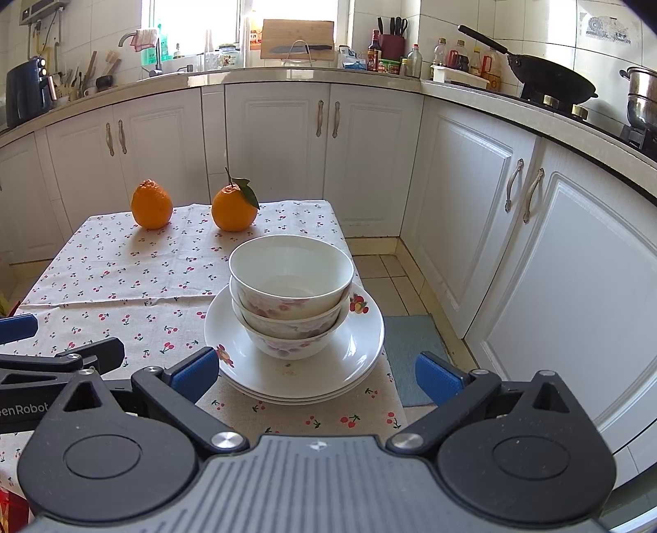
Measured from the camera, the plates @ (353, 361) is 29.5 centimeters away.
Seen from the camera, the spot at (57, 218) lies further off than the spot at (325, 333) by about 79.3 centimeters.
The spot at (477, 161) sits 75.6 centimeters from the camera.
Seen from the camera, the spot at (92, 214) lies at a depth of 109.0 centimeters.
In the real scene, the plates @ (353, 361) and the spot at (57, 218) are separated by 153.8 centimeters, point to point.
